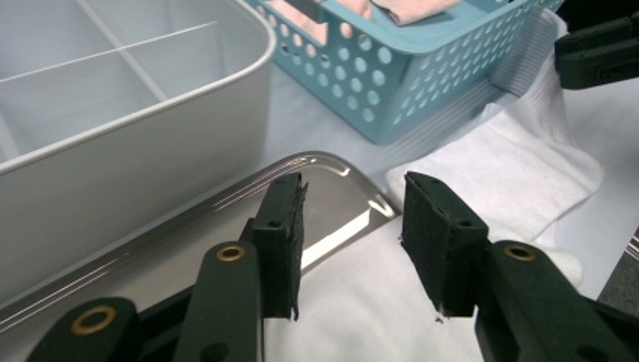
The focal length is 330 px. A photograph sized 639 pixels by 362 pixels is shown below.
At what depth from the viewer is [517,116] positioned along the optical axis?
0.260 meters

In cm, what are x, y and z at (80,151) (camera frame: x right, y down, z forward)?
(-8.4, -1.0, 11.4)

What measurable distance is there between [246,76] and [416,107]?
0.136 meters

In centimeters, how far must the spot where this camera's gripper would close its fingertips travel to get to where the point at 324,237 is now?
7.8

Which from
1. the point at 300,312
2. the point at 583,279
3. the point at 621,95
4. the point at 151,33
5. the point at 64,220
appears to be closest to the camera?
the point at 64,220

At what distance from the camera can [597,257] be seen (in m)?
0.200

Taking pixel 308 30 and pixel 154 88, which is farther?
pixel 308 30

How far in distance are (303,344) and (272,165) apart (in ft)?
0.345

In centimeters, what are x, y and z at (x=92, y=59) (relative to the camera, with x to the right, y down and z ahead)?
(-11.8, -6.3, 16.8)

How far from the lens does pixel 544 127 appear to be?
0.255 m

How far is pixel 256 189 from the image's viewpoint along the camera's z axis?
0.651 feet

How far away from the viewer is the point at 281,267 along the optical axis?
2.97 inches

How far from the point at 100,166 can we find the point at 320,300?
4.50 inches

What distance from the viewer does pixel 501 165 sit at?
239 millimetres

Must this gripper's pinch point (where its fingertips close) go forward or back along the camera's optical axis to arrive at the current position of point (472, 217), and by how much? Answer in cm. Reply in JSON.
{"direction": "back", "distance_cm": 3.7}

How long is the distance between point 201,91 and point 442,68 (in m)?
0.157

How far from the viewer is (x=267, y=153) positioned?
0.218m

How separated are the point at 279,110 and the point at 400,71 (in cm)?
9.8

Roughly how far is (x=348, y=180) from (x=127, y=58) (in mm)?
143

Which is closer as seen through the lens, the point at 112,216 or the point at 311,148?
the point at 112,216

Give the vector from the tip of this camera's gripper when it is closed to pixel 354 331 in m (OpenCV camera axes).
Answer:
(0.007, 0.066, 0.045)

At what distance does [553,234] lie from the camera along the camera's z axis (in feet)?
0.679

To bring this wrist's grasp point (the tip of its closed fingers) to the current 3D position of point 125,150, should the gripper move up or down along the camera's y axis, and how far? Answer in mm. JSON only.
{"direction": "up", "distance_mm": 18}

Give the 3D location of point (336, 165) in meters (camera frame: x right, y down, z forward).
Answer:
(0.012, -0.010, 0.217)

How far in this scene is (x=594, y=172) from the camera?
0.798 feet

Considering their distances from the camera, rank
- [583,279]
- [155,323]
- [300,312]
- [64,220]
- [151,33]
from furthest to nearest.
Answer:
[151,33], [583,279], [300,312], [64,220], [155,323]
